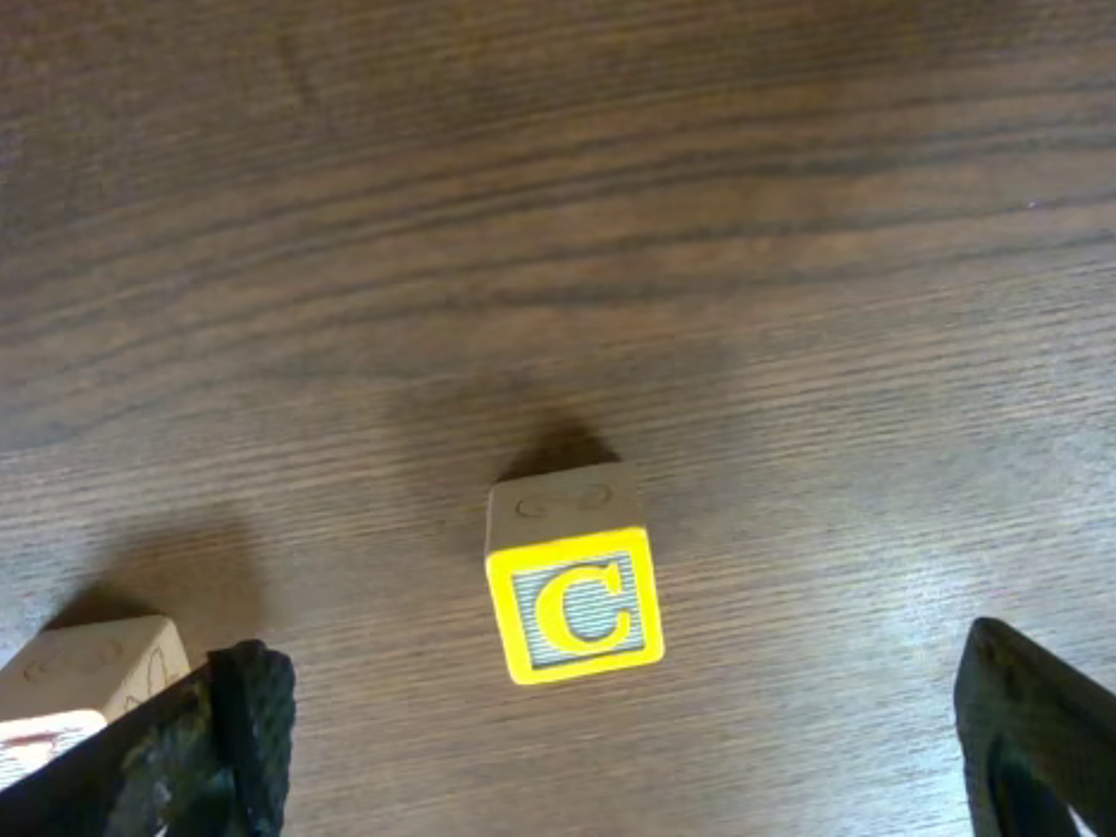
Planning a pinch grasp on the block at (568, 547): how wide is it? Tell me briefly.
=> Looks like 29 mm.
